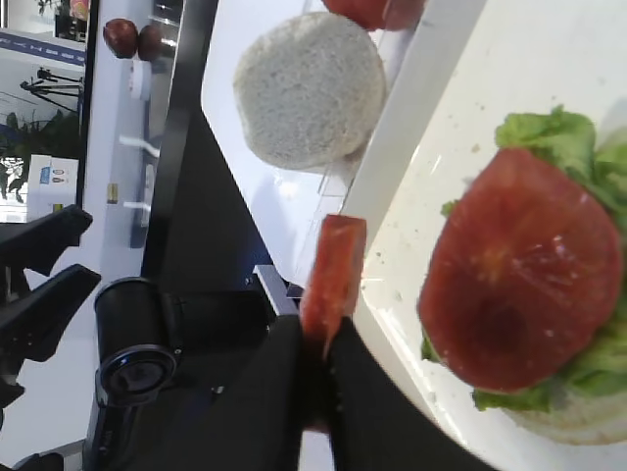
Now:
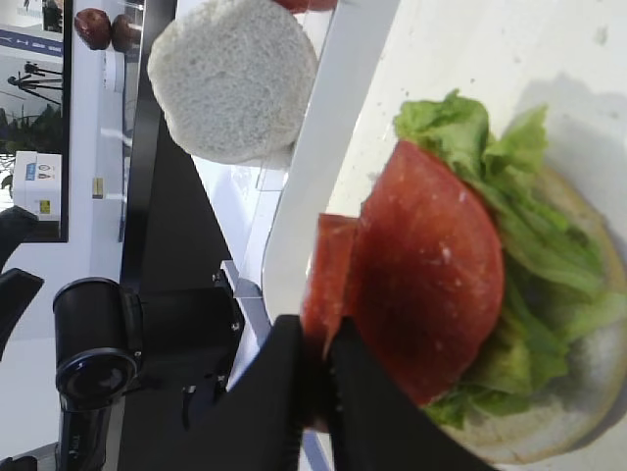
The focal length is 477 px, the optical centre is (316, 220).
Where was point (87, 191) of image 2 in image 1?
[102, 197]
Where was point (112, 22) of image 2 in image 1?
[139, 32]
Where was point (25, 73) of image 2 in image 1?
[38, 78]
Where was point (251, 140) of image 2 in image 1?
[316, 148]
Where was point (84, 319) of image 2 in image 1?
[128, 317]
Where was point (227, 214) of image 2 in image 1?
[269, 220]
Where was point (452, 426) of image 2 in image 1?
[537, 410]
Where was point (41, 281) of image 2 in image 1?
[99, 277]
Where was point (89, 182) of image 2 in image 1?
[104, 187]
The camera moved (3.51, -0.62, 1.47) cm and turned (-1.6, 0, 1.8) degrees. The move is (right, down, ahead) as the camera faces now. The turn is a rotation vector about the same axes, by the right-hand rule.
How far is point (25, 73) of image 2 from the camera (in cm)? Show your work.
Match in image 1: (38, 78)
Lens distortion: small
Without the rotation = (38, 78) rotated by (1.6, 0, -1.8) degrees = (31, 72)
Disparity in x = 31 - 25 = 6 px, too small to triangulate
Estimated depth ≈ 347.9 cm
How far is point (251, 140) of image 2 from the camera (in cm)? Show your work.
Match in image 1: (316, 148)
Lens distortion: small
Without the rotation = (316, 148) rotated by (1.6, 0, -1.8) degrees = (314, 134)
Disparity in x = 314 - 251 = 63 px
Pixels from centre = 314 - 316 = -2 px
Depth = (focal length · move right - pixels from centre · move ahead) / disparity = (477 · 3.51 - (-2) · 1.47) / 63 = (1674.27 - (-2.94)) / 63 = 1677.21 / 63 = 26.6 cm
